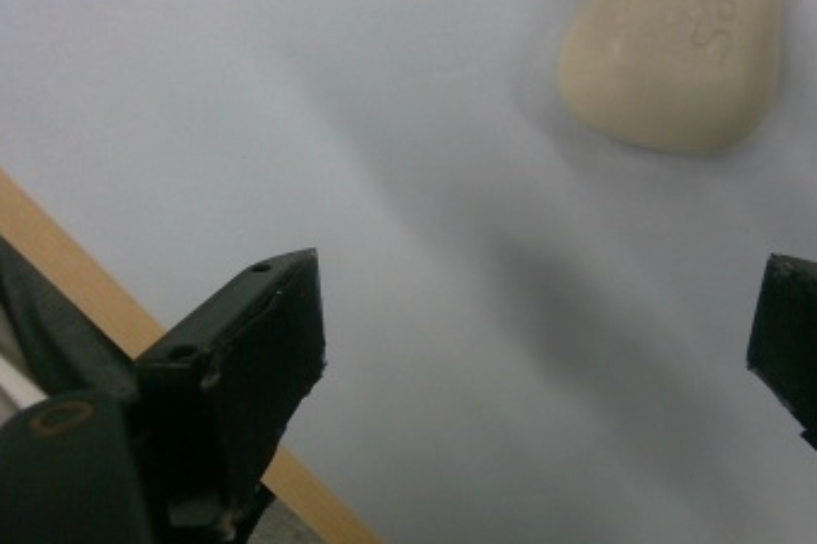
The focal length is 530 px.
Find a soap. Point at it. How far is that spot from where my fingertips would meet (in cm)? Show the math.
Where the fingertips would meet: at (525, 285), depth ≈ 11.2 cm
Soap: at (678, 56), depth ≈ 11.3 cm
Forward = object depth - fingertip depth = 11.3 - 11.2 = 0.1 cm
Right of the fingertips ≈ 3.3 cm
Down from the fingertips ≈ -4.9 cm
Straight-line distance = √(forward² + right² + down²) = √(0.1² + 3.3² + (-4.9)²) = 5.9 cm
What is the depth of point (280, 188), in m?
0.155
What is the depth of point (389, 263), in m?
0.158
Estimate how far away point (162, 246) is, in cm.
16.1
